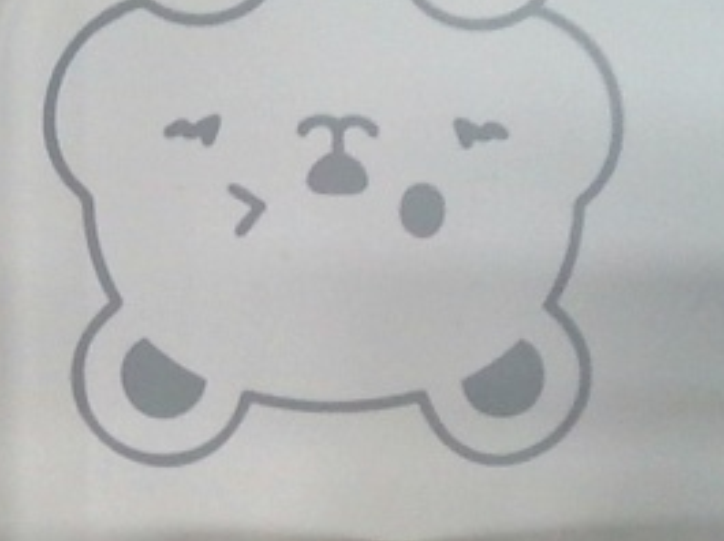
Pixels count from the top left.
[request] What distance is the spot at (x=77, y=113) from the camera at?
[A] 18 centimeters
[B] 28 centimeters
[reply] A
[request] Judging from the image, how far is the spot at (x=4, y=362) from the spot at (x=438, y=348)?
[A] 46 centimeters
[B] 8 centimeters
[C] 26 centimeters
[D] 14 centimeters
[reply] B
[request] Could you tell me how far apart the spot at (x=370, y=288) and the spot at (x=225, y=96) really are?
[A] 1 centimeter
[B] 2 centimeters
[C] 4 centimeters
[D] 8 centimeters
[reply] C
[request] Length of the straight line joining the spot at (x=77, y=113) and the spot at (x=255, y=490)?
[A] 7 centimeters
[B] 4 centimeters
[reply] A
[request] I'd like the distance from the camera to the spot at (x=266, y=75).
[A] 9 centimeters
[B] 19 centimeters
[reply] B
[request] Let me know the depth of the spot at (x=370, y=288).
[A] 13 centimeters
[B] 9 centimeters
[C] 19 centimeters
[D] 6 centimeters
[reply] C
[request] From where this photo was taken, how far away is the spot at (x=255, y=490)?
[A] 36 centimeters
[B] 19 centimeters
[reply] B
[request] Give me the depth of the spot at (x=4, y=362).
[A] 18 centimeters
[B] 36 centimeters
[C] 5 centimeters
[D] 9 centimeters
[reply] A
